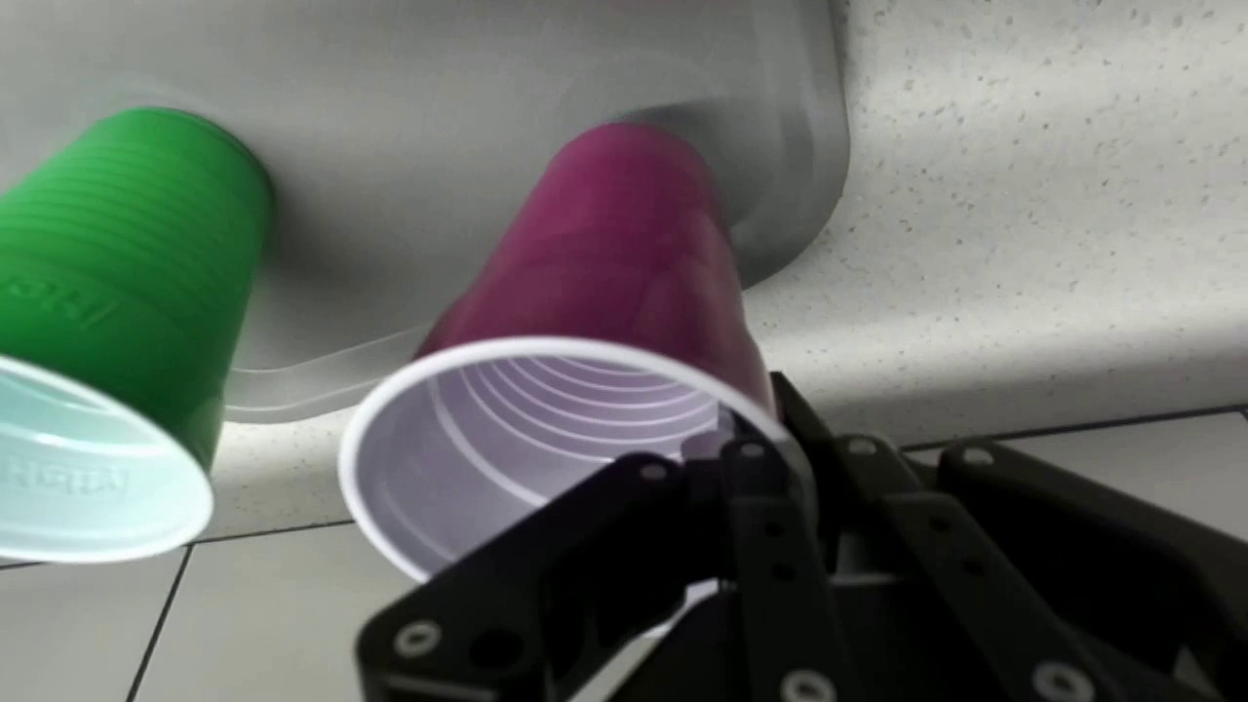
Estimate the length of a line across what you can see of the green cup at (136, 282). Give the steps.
Physical size ≈ 13.6 cm
Edge pixels: (136, 109), (136, 557)
Apparent size = 557 − 109 = 448 px
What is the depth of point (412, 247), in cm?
27.5
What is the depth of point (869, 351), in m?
0.341
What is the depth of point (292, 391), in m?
0.318
